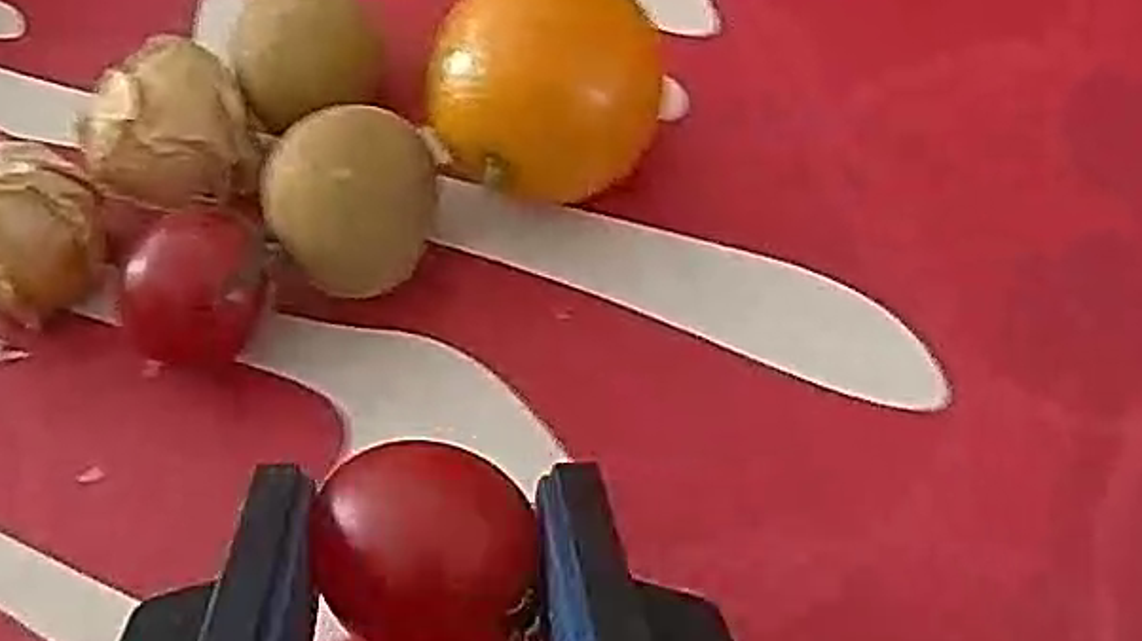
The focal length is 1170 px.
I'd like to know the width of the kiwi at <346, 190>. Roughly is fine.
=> 1 in.
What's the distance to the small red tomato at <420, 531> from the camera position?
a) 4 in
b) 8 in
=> a
